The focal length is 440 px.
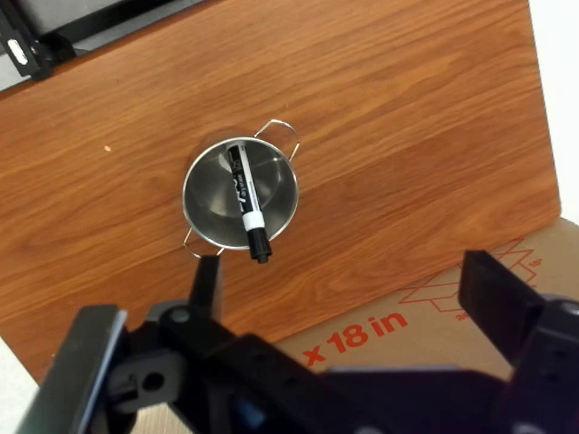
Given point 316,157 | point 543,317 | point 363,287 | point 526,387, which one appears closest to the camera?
point 526,387

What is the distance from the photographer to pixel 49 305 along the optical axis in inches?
17.43

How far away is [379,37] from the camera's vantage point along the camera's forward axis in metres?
0.408

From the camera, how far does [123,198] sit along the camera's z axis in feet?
1.372

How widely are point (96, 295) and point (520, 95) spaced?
0.475 m

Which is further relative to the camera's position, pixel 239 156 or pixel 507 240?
pixel 507 240

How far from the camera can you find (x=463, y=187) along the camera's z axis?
1.571 feet

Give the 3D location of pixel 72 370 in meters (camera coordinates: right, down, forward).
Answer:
(-0.043, 0.030, 0.086)

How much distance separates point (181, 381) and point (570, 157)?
4.792 feet

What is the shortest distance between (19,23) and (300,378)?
0.397 m

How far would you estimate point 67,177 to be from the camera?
15.81 inches

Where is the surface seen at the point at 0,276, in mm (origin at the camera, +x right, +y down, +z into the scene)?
(-284, 59, 422)

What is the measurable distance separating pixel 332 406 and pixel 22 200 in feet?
1.370

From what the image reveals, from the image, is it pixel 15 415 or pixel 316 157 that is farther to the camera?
pixel 15 415

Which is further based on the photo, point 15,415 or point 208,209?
point 15,415

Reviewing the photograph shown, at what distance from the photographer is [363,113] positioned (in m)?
0.431

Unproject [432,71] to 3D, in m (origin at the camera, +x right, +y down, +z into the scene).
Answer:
(0.135, -0.138, 0.428)

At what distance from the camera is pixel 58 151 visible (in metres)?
0.392

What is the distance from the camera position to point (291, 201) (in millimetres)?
391

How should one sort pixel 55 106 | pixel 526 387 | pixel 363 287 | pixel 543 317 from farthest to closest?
pixel 363 287
pixel 55 106
pixel 543 317
pixel 526 387

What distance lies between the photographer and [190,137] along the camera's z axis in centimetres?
40.9

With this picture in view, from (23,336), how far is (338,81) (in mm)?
411

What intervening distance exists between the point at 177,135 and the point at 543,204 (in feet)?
1.318
